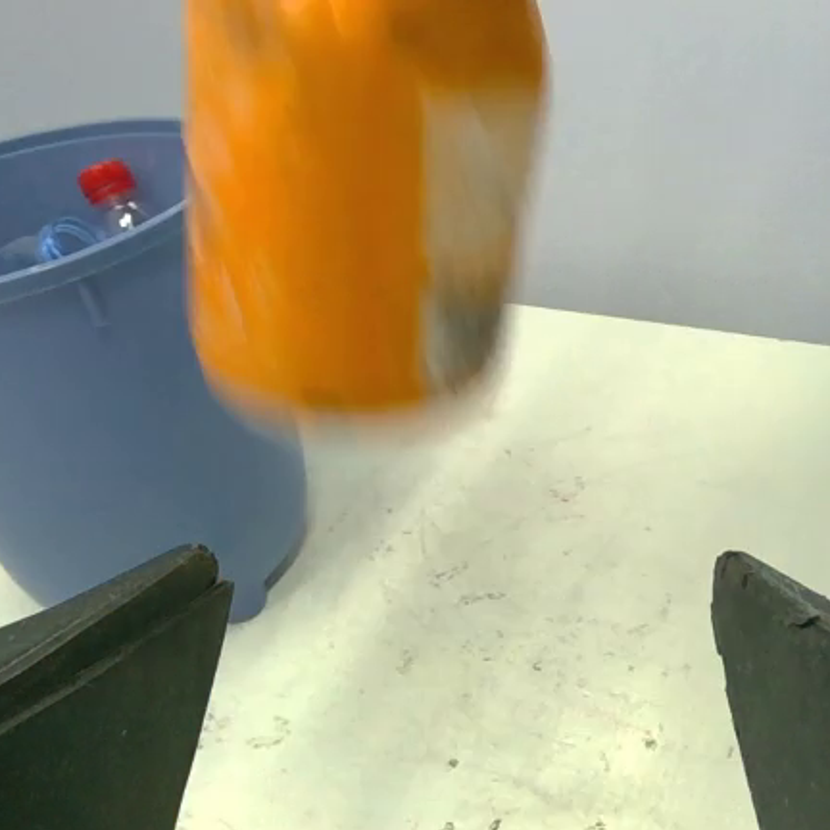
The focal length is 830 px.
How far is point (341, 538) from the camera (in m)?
0.609
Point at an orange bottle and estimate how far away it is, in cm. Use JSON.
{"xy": [367, 100], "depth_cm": 12.1}
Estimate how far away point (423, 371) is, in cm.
15.0
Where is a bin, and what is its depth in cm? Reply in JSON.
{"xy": [24, 373], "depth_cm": 38.5}
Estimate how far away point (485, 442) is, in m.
0.676
